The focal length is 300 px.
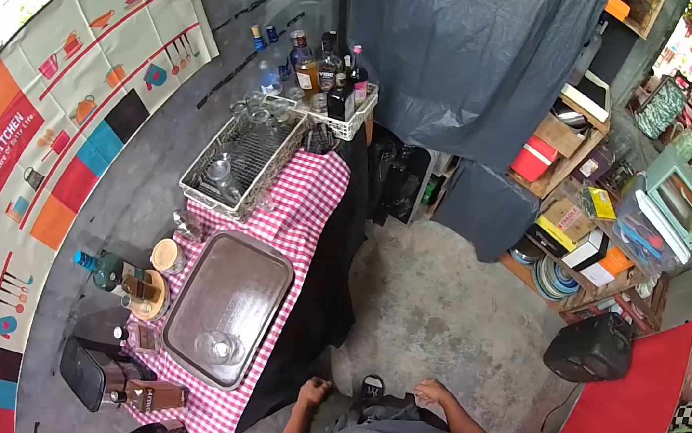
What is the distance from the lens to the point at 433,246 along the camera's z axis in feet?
5.030

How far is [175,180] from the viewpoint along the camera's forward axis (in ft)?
2.686

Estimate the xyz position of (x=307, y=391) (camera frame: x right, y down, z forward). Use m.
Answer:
(-0.097, 0.418, 0.622)

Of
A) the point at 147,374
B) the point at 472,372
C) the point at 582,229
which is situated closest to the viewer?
the point at 147,374

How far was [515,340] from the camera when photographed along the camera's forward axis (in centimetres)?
126.3

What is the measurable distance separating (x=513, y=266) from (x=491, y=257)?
0.534ft

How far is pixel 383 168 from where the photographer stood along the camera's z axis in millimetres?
1232

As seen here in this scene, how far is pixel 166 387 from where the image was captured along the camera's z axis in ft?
1.731

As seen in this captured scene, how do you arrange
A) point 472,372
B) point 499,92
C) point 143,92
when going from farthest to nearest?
point 472,372
point 499,92
point 143,92

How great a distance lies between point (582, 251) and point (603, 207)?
0.258 meters

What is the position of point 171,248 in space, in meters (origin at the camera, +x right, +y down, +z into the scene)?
(-0.514, 0.081, 0.763)

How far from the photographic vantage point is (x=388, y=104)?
1119mm

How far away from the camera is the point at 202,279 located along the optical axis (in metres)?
0.797

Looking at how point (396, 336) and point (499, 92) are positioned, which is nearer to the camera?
point (499, 92)

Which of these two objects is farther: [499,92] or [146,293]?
[499,92]

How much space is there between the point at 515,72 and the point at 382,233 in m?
1.076

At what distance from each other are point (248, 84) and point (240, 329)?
79.5 cm

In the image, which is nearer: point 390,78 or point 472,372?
point 390,78

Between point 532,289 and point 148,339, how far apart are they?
1.798 metres

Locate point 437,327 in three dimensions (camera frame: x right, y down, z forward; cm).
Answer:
(45.7, 54.9, 135.6)

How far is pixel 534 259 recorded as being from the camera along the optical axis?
1.381 metres

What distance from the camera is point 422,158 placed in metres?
1.167

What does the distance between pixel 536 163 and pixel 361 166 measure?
68.4 cm
